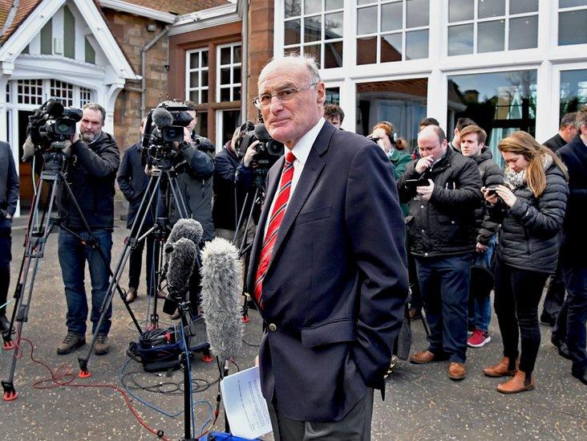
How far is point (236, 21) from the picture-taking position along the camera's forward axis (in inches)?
477

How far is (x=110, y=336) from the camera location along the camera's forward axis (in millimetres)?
5020

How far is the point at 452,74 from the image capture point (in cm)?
745

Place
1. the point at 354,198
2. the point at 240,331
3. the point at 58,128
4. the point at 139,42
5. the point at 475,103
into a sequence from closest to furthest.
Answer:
the point at 354,198 < the point at 240,331 < the point at 58,128 < the point at 475,103 < the point at 139,42

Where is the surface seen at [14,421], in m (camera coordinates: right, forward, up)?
(-1.64, 3.43, -1.18)

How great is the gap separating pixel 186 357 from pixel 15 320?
2.00 metres

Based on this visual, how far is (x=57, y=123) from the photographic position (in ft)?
12.9

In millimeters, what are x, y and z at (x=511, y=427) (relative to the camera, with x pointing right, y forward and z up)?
(1272, 3429, -1209)

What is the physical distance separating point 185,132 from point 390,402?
8.46 feet

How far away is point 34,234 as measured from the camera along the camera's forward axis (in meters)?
4.05

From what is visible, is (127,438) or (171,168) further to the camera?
(171,168)

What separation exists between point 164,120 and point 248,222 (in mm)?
1344

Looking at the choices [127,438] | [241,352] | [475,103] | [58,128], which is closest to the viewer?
[127,438]

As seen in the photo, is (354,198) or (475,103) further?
(475,103)

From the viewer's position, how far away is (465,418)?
140 inches

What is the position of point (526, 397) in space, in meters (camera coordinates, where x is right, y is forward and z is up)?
(1.54, 3.88, -1.17)

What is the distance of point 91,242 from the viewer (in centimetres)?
438

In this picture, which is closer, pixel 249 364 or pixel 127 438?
pixel 127 438

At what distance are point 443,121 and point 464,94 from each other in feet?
1.38

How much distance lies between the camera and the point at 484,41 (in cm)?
721

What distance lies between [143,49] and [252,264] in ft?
41.3

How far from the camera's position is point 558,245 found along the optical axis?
3.84m

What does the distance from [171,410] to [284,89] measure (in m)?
2.44
